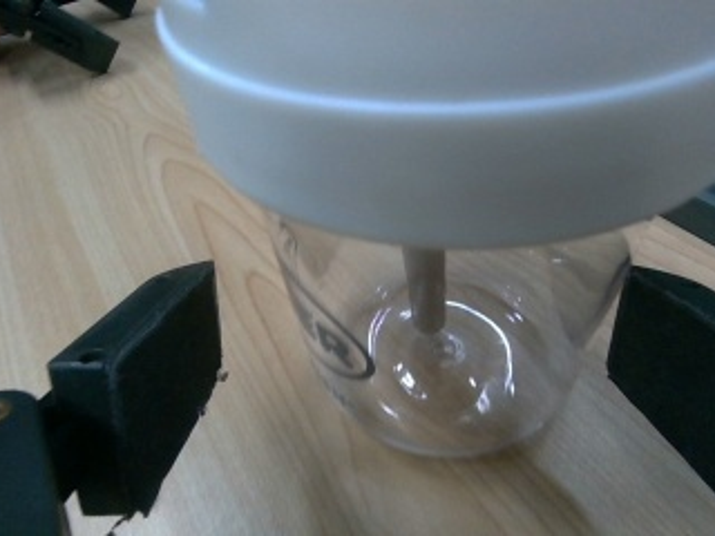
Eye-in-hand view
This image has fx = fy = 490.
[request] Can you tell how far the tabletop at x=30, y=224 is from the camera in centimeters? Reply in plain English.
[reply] The tabletop at x=30, y=224 sits 20.4 centimeters from the camera.
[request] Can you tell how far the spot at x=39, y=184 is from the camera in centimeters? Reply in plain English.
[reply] The spot at x=39, y=184 sits 22.3 centimeters from the camera.
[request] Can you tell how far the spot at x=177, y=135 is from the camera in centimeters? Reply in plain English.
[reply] The spot at x=177, y=135 sits 24.1 centimeters from the camera.
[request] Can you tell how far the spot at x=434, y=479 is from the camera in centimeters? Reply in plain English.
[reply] The spot at x=434, y=479 sits 11.9 centimeters from the camera.
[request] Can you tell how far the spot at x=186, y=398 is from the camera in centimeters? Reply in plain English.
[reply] The spot at x=186, y=398 sits 7.9 centimeters from the camera.
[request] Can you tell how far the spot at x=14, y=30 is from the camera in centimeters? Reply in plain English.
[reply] The spot at x=14, y=30 sits 25.8 centimeters from the camera.
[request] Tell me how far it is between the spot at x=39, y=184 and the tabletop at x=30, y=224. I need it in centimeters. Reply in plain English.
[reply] The vector from the spot at x=39, y=184 to the tabletop at x=30, y=224 has a length of 3.0 centimeters.
